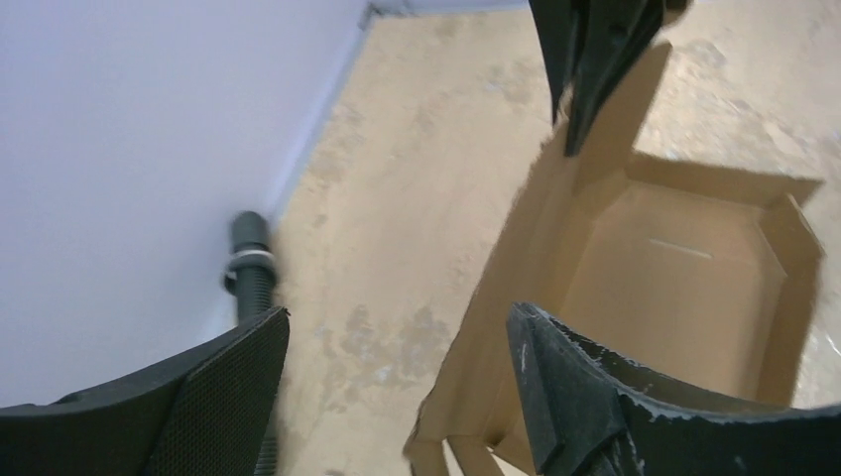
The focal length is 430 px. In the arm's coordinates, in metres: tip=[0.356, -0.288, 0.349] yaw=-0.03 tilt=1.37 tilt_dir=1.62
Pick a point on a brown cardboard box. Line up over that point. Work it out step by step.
Brown cardboard box: pixel (658, 248)
Spot straight below the gripper: (535, 420)
Gap right in the picture ≈ 0.146 m
Gap up in the picture ≈ 0.160 m
Picture right, in the arm's axes = (cos(yaw), sin(yaw)) = (cos(-0.03), sin(-0.03)) = (1.000, -0.030)
Picture up, in the arm's axes = (-sin(yaw), cos(yaw)) = (0.030, 1.000)
Move = gap right × picture right + gap up × picture up = 0.146 × (1.000, -0.030) + 0.160 × (0.030, 1.000) = (0.151, 0.156) m
New position = tip + move = (0.356, -0.288) + (0.151, 0.156) = (0.507, -0.132) m
Length of the move = √(0.151² + 0.156²) = 0.217 m
Lined up to begin with (within 0.02 m)? 0.217 ≥ 0.02, so no
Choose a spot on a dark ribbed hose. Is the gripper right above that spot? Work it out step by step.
Dark ribbed hose: pixel (252, 275)
Spot straight below the gripper: (535, 420)
Gap right in the picture ≈ -0.324 m
Gap up in the picture ≈ 0.176 m
Picture right, in the arm's axes = (cos(yaw), sin(yaw)) = (cos(-0.03), sin(-0.03)) = (1.000, -0.030)
Picture up, in the arm's axes = (-sin(yaw), cos(yaw)) = (0.030, 1.000)
Move = gap right × picture right + gap up × picture up = -0.324 × (1.000, -0.030) + 0.176 × (0.030, 1.000) = (-0.319, 0.186) m
New position = tip + move = (0.356, -0.288) + (-0.319, 0.186) = (0.037, -0.102) m
Length of the move = √((-0.319)² + 0.186²) = 0.369 m
Lined up (within 0.02 m)? 0.369 ≥ 0.02, so no
